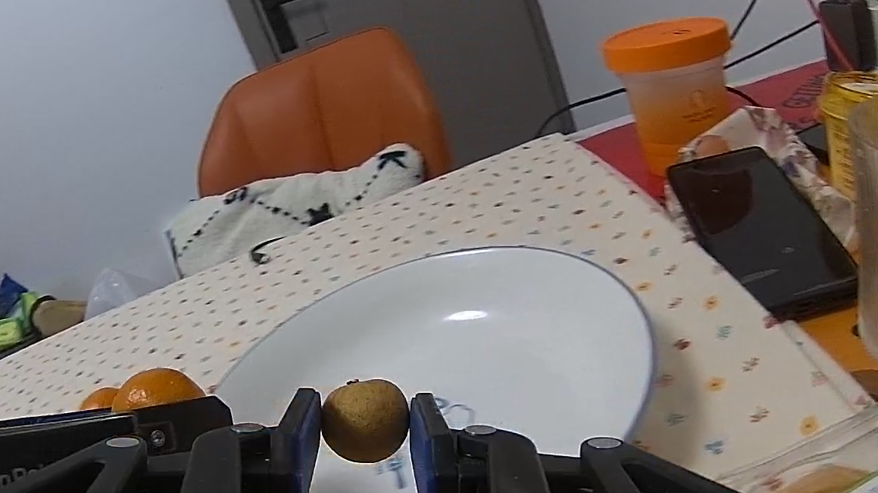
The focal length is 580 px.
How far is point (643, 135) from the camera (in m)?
0.40
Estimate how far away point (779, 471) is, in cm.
12.9
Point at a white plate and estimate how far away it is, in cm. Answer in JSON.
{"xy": [534, 342], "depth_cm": 26.4}
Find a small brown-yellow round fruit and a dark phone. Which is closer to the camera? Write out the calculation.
Small brown-yellow round fruit: at (363, 415), depth ≈ 12.7 cm
Dark phone: at (748, 218), depth ≈ 27.5 cm
Comparison: 12.7 < 27.5
Closer to the camera: small brown-yellow round fruit
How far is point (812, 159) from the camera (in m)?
0.28
